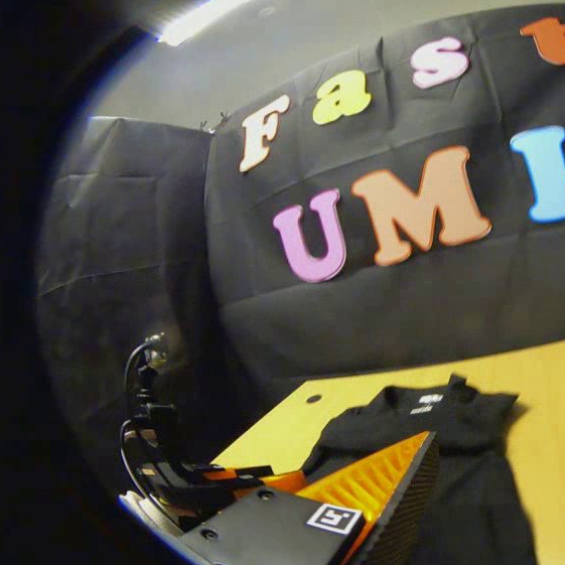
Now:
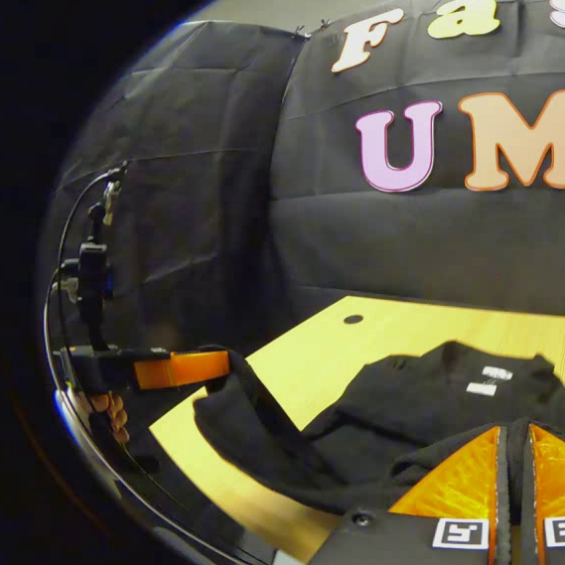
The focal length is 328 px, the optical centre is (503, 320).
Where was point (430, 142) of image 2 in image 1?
[338, 229]
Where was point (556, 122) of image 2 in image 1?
[436, 185]
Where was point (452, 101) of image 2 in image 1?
[346, 186]
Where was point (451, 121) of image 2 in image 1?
[349, 206]
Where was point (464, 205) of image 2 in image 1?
[381, 279]
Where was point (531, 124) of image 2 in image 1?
[416, 193]
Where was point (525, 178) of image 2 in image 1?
[424, 243]
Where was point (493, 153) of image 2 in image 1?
[391, 228]
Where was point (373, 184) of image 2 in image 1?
[301, 277]
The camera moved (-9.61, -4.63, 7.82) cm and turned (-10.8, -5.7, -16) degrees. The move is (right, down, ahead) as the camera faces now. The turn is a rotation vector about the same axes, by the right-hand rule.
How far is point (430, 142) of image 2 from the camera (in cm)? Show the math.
In image 1: (338, 229)
Lens distortion: too large to triangulate
Estimated depth ~ 73.7 cm
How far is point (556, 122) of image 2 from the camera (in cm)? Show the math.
In image 1: (436, 185)
Lens distortion: too large to triangulate
Estimated depth ~ 66.2 cm
